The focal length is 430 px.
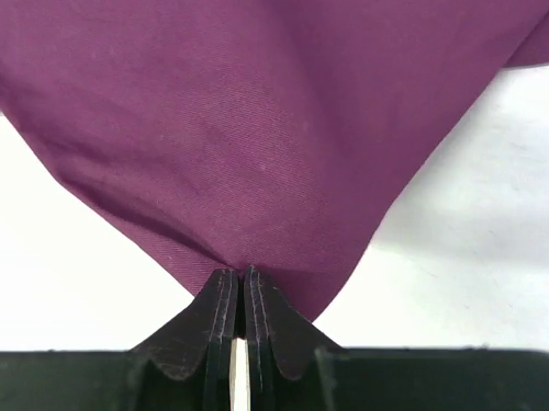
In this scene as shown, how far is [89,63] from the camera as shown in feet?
0.659

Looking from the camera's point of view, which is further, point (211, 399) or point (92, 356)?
point (211, 399)

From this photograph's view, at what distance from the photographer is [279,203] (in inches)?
6.55

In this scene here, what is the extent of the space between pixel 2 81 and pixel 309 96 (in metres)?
0.159

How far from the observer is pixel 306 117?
0.178m

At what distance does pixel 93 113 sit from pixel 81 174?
0.030m

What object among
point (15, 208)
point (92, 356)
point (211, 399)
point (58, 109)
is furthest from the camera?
point (15, 208)

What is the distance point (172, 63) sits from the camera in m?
0.189

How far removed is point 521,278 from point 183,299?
178 millimetres

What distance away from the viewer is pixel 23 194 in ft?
0.913

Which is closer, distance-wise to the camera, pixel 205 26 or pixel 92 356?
pixel 92 356

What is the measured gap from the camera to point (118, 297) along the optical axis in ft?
0.890

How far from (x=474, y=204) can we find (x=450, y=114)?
0.044 metres

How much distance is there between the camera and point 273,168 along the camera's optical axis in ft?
0.556

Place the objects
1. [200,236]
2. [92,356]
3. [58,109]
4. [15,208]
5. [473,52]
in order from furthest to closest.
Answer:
[15,208] > [58,109] > [473,52] > [200,236] > [92,356]

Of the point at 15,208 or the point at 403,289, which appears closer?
the point at 403,289

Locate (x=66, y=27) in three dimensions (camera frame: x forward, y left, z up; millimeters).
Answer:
(199, 99, 84)

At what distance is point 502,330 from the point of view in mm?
211

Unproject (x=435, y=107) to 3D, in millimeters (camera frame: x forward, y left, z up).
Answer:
(195, -70, 43)

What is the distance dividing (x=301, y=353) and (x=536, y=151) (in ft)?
0.554

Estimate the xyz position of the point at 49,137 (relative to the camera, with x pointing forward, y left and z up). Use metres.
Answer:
(0.211, 0.113, 0.034)

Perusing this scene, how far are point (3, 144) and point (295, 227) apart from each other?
0.736 ft

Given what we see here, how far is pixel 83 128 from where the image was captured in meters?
0.206
